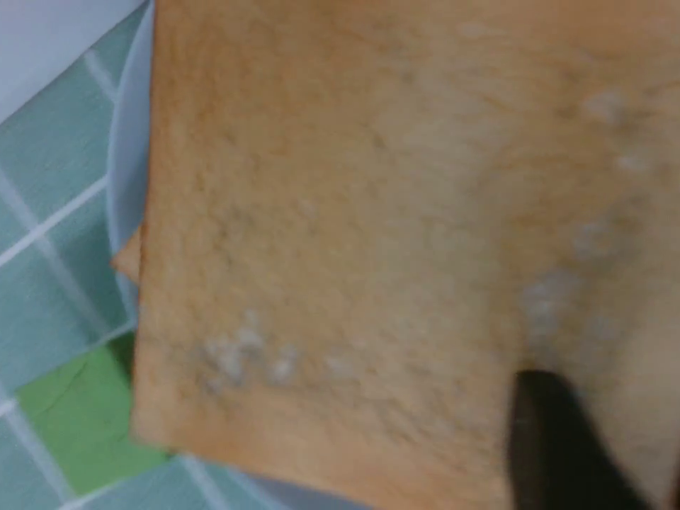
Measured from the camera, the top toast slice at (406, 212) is 11.1 centimetres away.
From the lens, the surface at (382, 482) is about 11.8 centimetres away.
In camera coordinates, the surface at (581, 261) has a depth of 10.4 centimetres.
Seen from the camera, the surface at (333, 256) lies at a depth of 11.6 centimetres.
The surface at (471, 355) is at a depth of 11.1 centimetres.
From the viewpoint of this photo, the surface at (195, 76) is 12.3 centimetres away.
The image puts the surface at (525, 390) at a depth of 10.8 centimetres.
